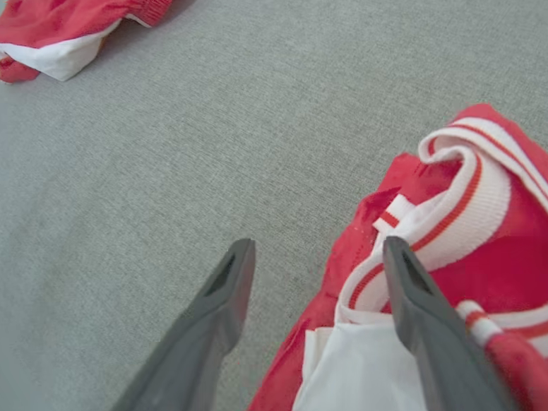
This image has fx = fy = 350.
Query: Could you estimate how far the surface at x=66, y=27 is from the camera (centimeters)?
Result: The surface at x=66, y=27 sits about 30.4 cm away.
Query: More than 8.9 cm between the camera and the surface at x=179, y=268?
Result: Yes.
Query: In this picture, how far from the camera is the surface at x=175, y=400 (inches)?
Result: 2.5 in.
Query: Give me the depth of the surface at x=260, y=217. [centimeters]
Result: The depth is 18.9 cm.
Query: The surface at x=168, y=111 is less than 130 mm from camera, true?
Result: No.
